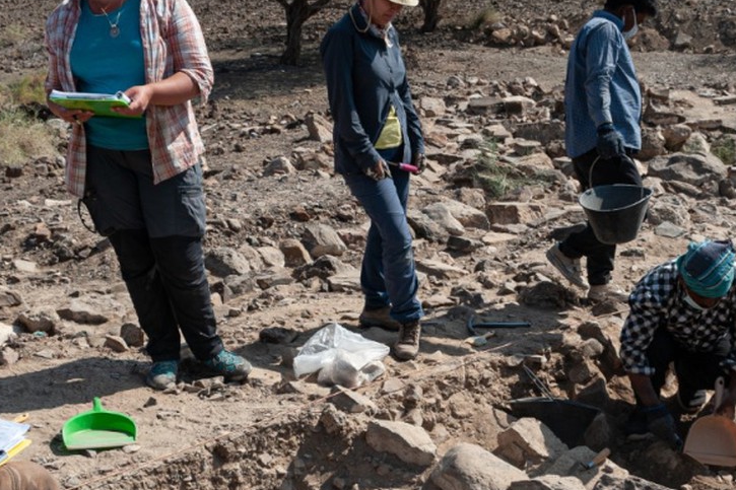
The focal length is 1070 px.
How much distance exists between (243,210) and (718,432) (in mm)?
4016

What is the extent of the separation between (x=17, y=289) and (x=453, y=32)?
11282 mm

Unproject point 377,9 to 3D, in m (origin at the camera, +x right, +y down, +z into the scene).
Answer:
(0.04, -0.96, 4.42)

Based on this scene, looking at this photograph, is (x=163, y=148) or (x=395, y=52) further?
(x=395, y=52)

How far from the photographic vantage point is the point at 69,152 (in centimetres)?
402

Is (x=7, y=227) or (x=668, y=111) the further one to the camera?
(x=668, y=111)

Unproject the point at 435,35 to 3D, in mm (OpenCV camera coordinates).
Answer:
(1010, -3167, 16409)

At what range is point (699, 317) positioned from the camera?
4.43m

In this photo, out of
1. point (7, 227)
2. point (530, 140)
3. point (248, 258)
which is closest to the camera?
point (248, 258)

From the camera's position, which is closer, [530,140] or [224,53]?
[530,140]

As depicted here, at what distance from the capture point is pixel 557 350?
5.10 m

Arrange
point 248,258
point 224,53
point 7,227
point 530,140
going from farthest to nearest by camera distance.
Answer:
point 224,53 → point 530,140 → point 7,227 → point 248,258

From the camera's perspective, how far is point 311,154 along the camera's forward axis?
29.3ft

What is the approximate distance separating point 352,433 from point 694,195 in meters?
4.39

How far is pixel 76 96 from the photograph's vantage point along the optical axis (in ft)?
12.4

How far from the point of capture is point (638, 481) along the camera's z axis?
364cm

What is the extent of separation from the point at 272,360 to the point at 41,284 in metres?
2.24

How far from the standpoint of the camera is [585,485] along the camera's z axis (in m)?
3.92

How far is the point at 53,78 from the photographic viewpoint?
4032 mm

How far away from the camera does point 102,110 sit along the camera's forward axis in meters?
3.77

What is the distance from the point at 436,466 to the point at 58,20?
2187 mm

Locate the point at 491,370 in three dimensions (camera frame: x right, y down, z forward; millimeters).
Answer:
(566, 579, 4881)

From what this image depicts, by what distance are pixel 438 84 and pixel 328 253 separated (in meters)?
6.52
